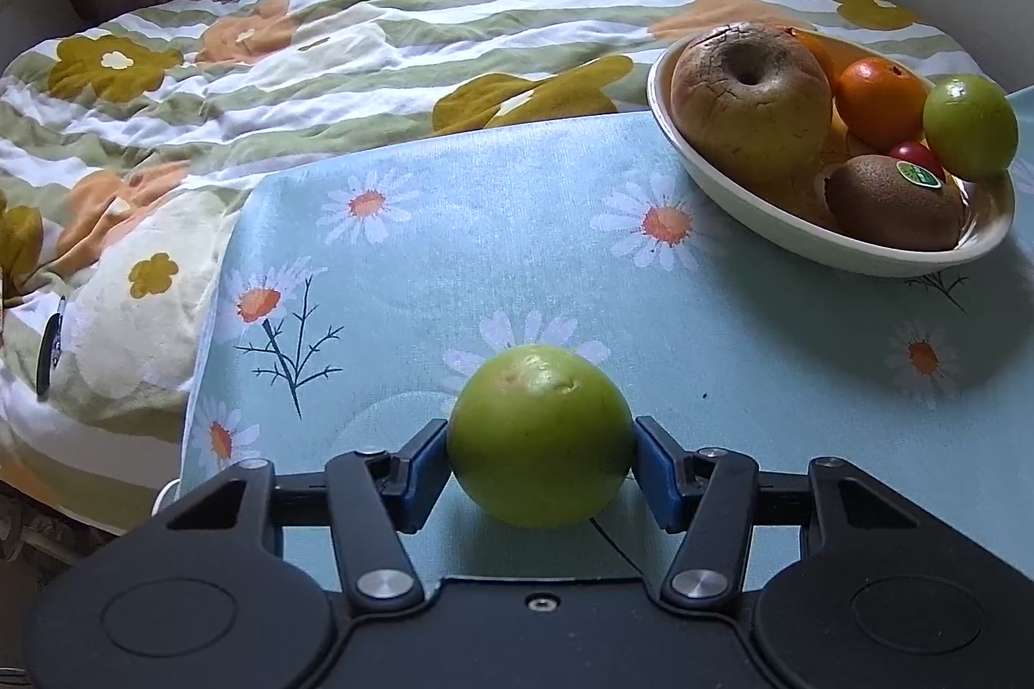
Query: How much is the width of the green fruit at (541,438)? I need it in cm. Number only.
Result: 4.8
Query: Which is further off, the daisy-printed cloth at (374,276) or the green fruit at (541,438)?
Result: daisy-printed cloth
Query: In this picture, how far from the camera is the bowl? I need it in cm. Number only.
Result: 18.8
